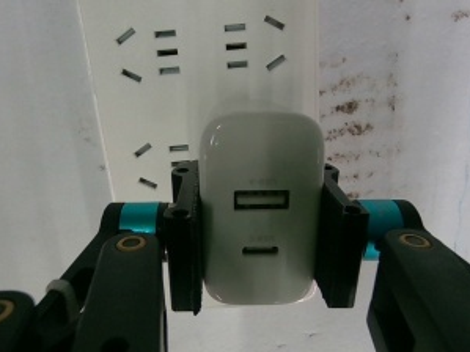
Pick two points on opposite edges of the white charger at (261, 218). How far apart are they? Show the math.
Actual size ≈ 5.5 cm
Edge pixels: (261, 110), (261, 304)
Apparent size = 304 − 110 = 194 px
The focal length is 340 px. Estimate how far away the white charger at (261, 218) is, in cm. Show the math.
Distance from the camera = focal length × actual size / apparent size = 340 × 5.5 / 194 = 9.6 cm
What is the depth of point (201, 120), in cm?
13.3
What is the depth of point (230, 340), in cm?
19.9
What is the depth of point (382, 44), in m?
0.151
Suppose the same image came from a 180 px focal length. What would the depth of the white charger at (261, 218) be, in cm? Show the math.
Distance from the camera = focal length × actual size / apparent size = 180 × 5.5 / 194 = 5.1 cm
